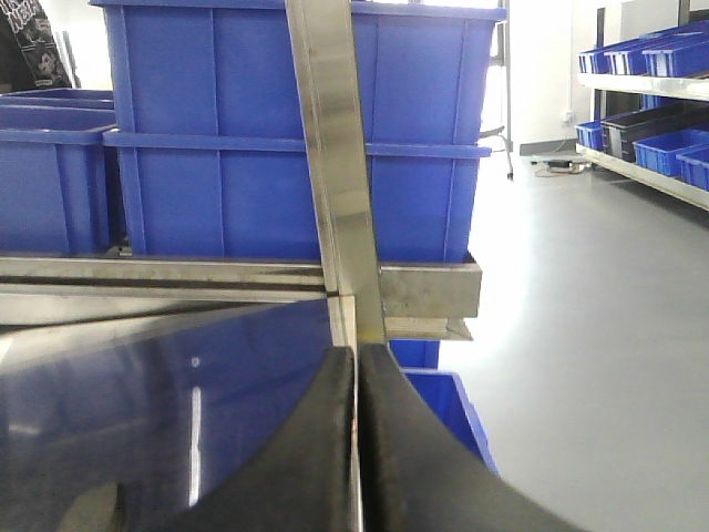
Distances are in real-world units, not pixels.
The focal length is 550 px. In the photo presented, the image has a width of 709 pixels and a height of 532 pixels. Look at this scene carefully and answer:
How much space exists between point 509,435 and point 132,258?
136.8 centimetres

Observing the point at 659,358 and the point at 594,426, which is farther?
the point at 659,358

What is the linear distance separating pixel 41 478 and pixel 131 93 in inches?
17.42

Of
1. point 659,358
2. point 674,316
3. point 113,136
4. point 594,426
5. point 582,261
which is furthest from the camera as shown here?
point 582,261

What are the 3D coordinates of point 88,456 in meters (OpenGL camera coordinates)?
(-0.195, -0.151, -0.405)

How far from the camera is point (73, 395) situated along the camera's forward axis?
491mm

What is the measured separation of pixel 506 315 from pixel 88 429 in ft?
7.085

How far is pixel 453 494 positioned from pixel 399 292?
0.639 meters

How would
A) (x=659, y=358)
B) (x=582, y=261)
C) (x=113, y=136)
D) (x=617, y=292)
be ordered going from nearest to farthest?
1. (x=113, y=136)
2. (x=659, y=358)
3. (x=617, y=292)
4. (x=582, y=261)

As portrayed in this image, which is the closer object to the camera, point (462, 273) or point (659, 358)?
point (462, 273)

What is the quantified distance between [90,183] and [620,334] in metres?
2.068

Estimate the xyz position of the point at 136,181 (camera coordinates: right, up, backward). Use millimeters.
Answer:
(-272, 86, -690)

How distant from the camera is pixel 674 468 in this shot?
1.493 meters

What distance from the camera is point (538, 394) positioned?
6.108ft

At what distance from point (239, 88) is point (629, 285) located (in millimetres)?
2415

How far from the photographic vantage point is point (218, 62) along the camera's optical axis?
644 mm

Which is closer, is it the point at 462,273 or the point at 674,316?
the point at 462,273

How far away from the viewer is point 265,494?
0.067 m

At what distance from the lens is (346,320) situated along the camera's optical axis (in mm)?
575

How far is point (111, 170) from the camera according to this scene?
734mm

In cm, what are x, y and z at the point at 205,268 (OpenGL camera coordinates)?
(-18.5, -2.3, -68.2)

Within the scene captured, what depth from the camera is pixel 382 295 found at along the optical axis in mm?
702

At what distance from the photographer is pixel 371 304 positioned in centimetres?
64.3
